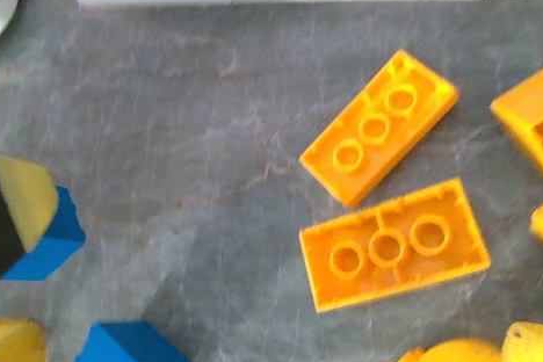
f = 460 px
Q1. Moving sideways, through which edge could the blue brick seen at (63, 239) leave the frame after the shorter trip: right or left?
A1. left

Q2. If someone blew on the blue brick seen at (63, 239) from the side facing away from the middle of the photo, which way would it drift in the image, right or left?
A2. right

